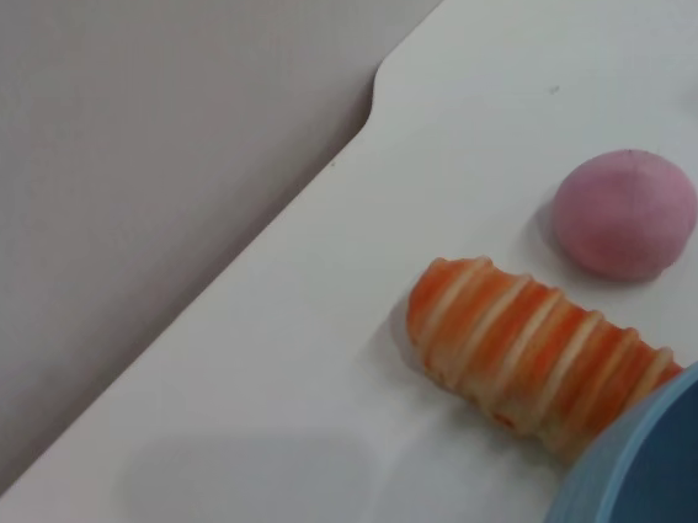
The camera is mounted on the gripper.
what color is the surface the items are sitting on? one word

White

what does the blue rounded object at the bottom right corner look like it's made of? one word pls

Plastic

closer one? the surface at (186, 185) / the ribbed orange-and-cream roll at (531, 355)

The ribbed orange-and-cream roll at (531, 355), it seems.

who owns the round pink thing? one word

Unknown

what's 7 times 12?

It's 84

At what distance from the camera does the surface at (105, 419) appear? Give it in centimetres.

Its depth is about 34.0cm.

